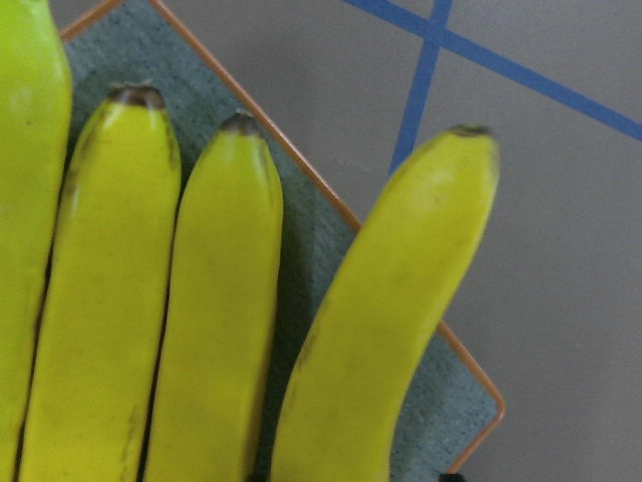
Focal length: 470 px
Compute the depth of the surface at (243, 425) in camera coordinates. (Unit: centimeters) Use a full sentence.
Relative to the camera, the surface at (243, 425) sits at a depth of 15.2 centimeters.
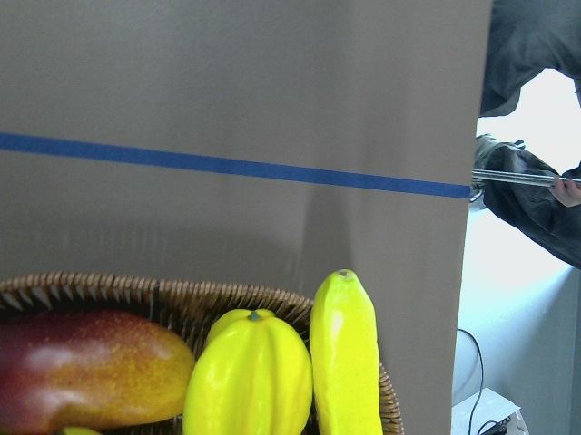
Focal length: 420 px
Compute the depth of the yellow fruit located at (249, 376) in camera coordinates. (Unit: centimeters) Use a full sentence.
Relative to the camera, the yellow fruit located at (249, 376) sits at a depth of 21.1 centimeters.
